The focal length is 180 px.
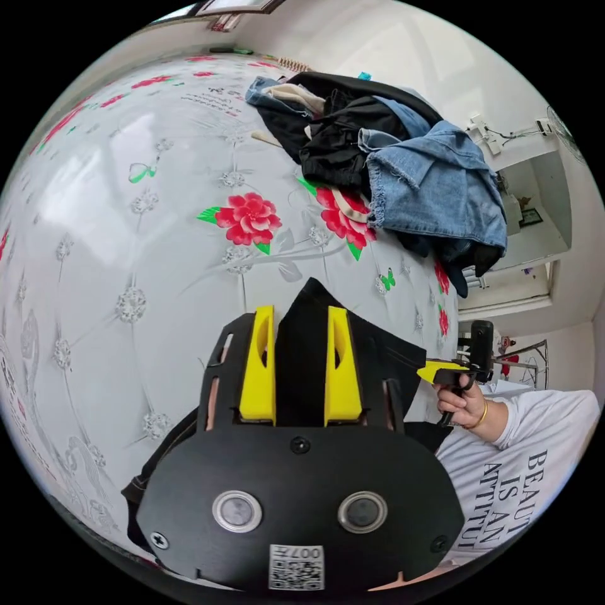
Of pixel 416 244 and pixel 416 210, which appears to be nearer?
pixel 416 210

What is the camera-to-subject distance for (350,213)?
1.125 feet

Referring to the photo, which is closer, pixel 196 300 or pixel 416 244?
pixel 196 300

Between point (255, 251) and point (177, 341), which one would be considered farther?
point (255, 251)

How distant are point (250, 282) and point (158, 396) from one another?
7.17 inches

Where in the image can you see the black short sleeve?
(302, 353)

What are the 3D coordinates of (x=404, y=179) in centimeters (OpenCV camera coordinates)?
(21.9, -28.3, 29.1)

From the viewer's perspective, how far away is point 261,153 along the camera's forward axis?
0.273 m

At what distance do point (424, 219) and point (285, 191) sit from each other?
0.342 meters

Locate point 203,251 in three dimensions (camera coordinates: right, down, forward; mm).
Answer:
(-130, -73, 200)

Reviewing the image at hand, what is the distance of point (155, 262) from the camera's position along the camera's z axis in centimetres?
16.7

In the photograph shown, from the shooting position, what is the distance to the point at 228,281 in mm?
210

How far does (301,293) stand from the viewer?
0.252 m

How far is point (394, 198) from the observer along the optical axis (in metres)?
0.312

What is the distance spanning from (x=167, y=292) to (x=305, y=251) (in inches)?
8.08

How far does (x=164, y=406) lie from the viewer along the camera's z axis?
0.145 metres

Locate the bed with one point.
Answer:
(126,253)

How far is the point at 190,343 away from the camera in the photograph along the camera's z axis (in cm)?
17.6

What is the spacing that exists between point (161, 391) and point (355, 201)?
0.498 meters
